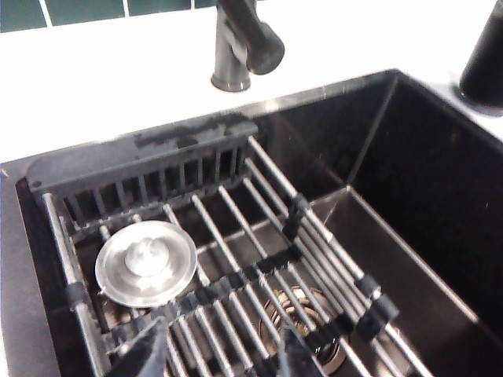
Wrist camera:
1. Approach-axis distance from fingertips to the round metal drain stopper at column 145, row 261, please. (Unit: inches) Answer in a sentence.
Depth-wise, along the approach, the round metal drain stopper at column 145, row 261 lies in front of the fingers by 6.9 inches.
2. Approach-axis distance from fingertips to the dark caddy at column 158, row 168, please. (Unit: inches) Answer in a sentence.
Depth-wise, along the approach, the dark caddy at column 158, row 168 lies in front of the fingers by 9.3 inches.
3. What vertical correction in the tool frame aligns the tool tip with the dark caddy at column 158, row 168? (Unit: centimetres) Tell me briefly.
Go 6.6 centimetres down.
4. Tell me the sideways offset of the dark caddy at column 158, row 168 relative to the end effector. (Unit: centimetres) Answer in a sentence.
The left-right offset of the dark caddy at column 158, row 168 with respect to the end effector is 8.7 centimetres to the left.
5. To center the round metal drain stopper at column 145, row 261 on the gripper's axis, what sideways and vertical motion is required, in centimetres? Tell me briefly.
Move 9.0 centimetres to the left and 12.5 centimetres down.
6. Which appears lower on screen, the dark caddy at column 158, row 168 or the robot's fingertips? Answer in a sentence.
In the camera image, the robot's fingertips appear lower than the dark caddy at column 158, row 168.
